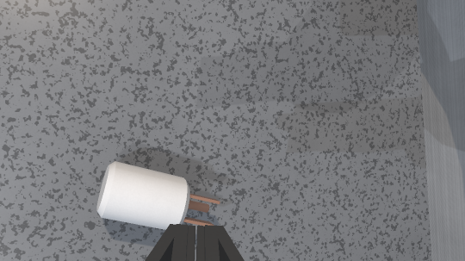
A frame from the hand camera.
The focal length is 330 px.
tool tip to the charger along axis (mm):
61
the charger horizontal side vs hand:
left
the spot at (97,96) left or right of hand:
left
fingertips to the spot at (97,96) along approach axis (mm):
97
wrist-cam vertical offset from the gripper axis to the spot at (97,96) (mm):
15 up
